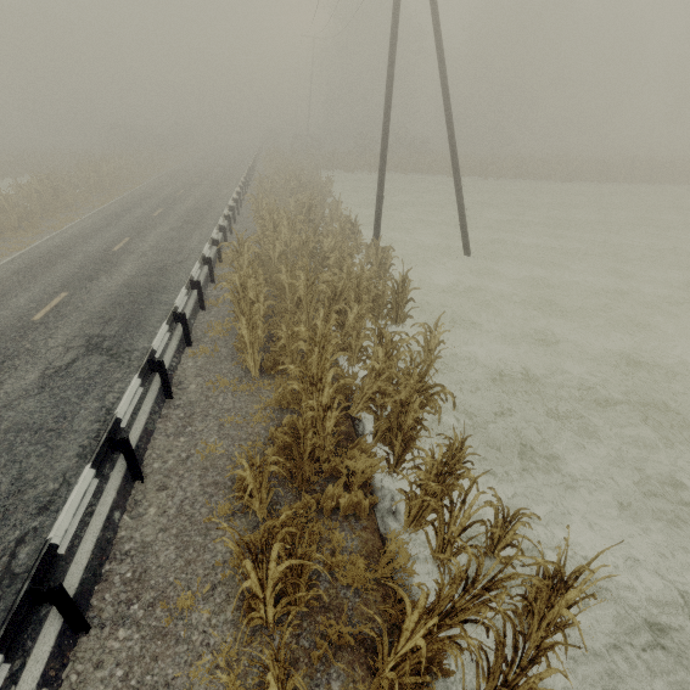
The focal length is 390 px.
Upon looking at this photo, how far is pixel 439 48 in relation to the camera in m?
12.8

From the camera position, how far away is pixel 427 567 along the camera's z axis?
5.22 meters

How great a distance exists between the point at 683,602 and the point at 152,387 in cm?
882

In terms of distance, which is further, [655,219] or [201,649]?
[655,219]

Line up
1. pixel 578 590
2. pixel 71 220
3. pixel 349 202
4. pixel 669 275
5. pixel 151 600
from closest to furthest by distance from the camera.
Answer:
pixel 578 590 < pixel 151 600 < pixel 669 275 < pixel 71 220 < pixel 349 202

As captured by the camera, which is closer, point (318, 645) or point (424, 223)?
point (318, 645)

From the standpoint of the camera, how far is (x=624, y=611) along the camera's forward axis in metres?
4.93

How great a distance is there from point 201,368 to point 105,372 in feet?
6.10

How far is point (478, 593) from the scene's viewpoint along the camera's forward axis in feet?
12.4

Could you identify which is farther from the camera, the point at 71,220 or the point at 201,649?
the point at 71,220

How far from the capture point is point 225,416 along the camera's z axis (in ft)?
23.1

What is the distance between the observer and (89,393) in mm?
7160

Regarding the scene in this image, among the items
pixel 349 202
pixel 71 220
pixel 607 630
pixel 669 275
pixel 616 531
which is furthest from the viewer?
pixel 349 202

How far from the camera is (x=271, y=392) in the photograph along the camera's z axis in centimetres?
771

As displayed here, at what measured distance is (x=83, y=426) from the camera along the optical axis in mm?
6410

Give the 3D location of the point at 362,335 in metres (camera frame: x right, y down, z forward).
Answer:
(0.36, -0.20, 8.66)

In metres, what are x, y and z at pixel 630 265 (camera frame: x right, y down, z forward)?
(11.92, -3.27, 16.82)
